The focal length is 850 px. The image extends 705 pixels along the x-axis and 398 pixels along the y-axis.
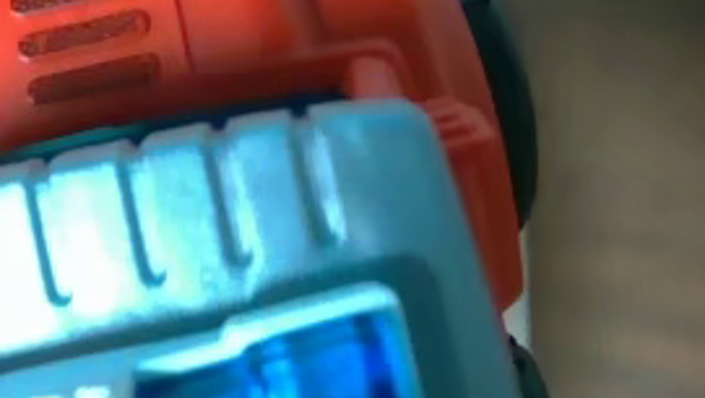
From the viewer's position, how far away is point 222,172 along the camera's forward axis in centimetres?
6.4

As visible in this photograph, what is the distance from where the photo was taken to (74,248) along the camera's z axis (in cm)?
6.3

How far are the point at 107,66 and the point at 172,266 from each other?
23mm

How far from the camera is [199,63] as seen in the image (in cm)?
7.6

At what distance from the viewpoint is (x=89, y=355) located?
0.063m

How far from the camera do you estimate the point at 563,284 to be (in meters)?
0.300

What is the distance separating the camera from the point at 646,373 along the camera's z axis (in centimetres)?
29.3

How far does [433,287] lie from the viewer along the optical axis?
0.066m

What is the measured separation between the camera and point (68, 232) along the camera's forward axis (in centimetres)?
6.3

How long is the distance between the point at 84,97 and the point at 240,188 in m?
0.021

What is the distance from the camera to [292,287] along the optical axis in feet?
0.210

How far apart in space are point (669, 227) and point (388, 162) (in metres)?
0.254

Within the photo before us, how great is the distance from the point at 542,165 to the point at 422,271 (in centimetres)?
24.8

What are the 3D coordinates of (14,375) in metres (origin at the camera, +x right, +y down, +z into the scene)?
(-0.026, 0.013, 0.062)

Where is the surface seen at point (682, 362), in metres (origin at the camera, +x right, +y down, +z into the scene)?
(0.107, 0.053, 0.292)

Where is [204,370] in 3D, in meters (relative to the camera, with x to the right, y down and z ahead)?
(-0.011, 0.013, 0.062)
